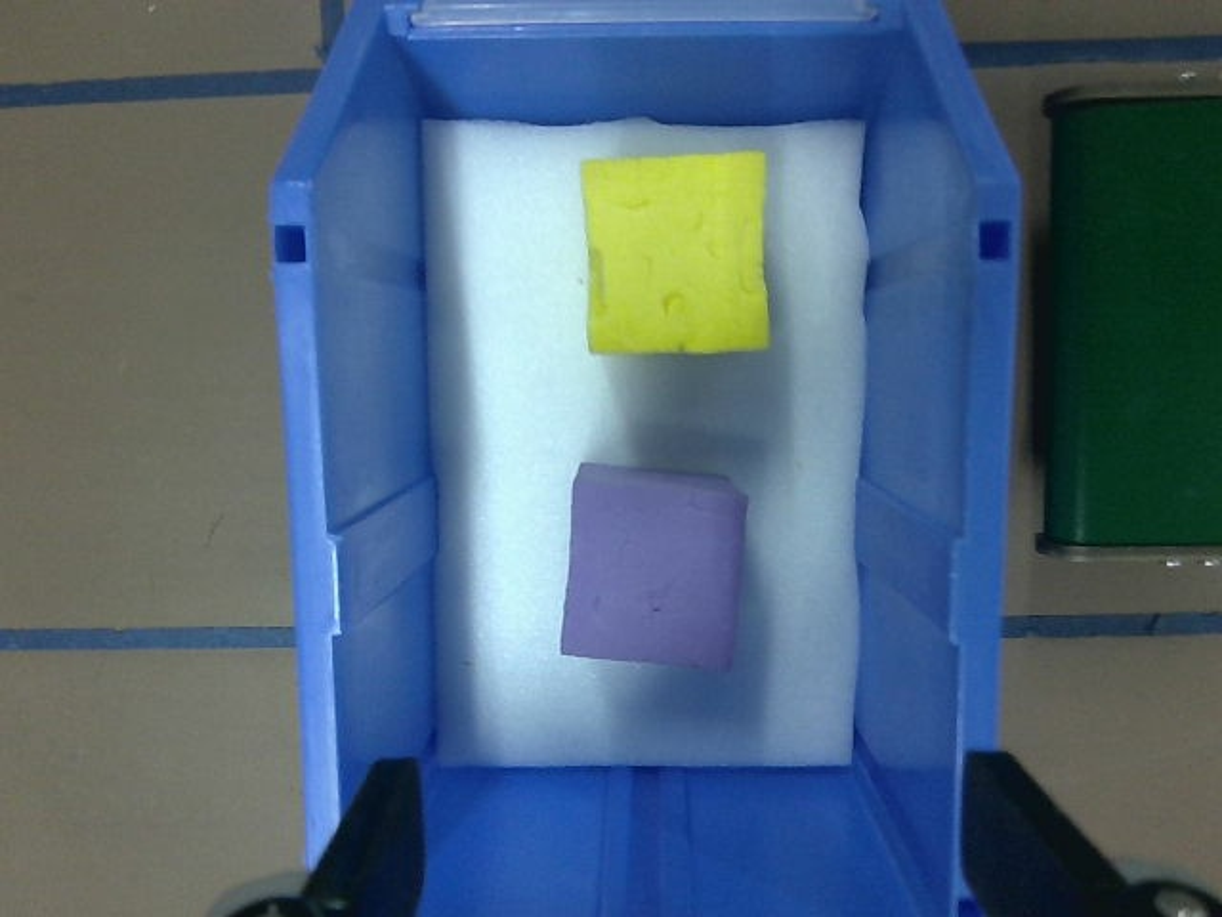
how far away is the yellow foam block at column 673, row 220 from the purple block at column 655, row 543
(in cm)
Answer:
About 10.9 centimeters, straight-line.
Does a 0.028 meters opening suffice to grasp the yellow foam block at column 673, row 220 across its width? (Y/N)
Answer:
N
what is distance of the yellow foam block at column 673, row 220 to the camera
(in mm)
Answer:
The yellow foam block at column 673, row 220 sits about 295 millimeters away.
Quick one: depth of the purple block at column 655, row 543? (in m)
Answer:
Around 0.301 meters.
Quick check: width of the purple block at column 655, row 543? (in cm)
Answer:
It measures about 5.8 centimeters.
